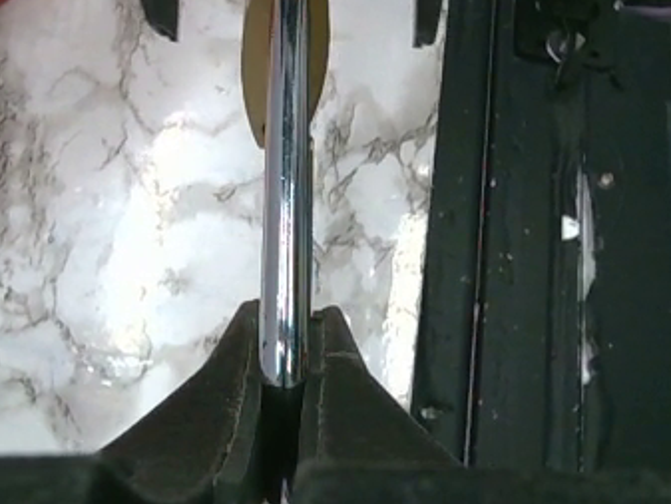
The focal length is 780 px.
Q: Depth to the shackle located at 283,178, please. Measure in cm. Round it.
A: Somewhere near 12 cm.
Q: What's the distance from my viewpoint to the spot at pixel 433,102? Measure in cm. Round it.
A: Close to 51 cm.
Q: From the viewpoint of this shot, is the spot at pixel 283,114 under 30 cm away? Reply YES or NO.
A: YES
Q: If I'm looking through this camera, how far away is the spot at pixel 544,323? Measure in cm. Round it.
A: Somewhere near 47 cm.
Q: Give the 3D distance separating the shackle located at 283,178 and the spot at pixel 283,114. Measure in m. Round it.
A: It's about 0.01 m.
